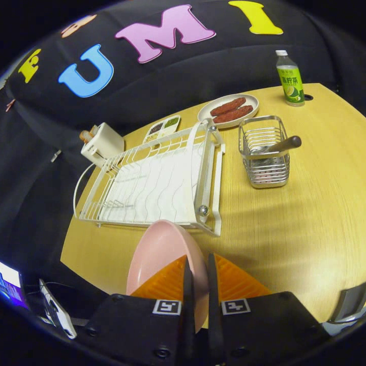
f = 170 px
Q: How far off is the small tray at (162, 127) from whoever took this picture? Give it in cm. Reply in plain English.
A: That's 61.1 cm.
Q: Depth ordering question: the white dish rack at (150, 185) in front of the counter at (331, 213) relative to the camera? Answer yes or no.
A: no
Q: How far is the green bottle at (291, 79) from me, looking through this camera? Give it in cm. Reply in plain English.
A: I'd estimate 27.2 cm.
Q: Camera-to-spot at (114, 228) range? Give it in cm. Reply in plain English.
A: 41.9 cm from the camera.
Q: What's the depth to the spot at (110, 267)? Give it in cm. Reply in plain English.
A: 34.0 cm, roughly.
